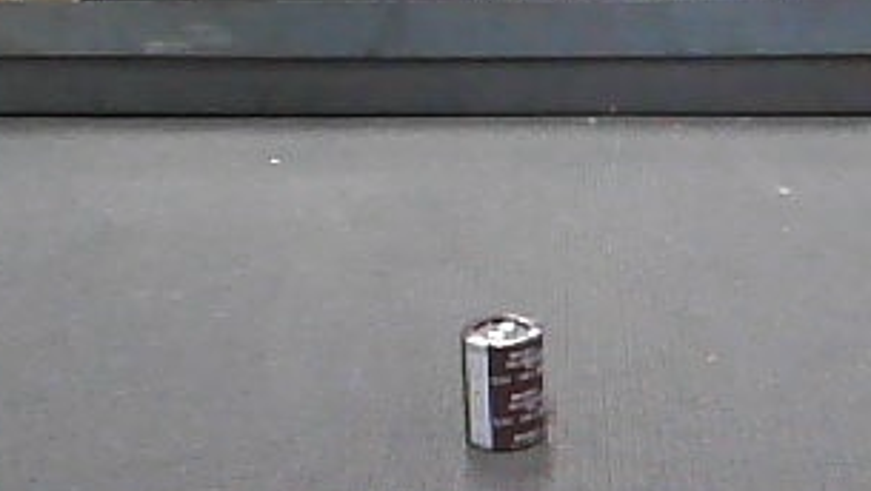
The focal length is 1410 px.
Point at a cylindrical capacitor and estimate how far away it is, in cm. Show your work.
Location: (504, 346)
Edge pixels: (502, 315), (507, 449)
Apparent size = sqrt((507 - 502)**2 + (449 - 315)**2) = 134 px
Real size ~ 4.8 cm
Depth = focal length * real size / apparent size = 1410 * 4.8 / 134 = 50.5 cm
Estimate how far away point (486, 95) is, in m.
0.982
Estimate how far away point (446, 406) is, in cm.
52.4
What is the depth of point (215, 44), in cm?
99.8
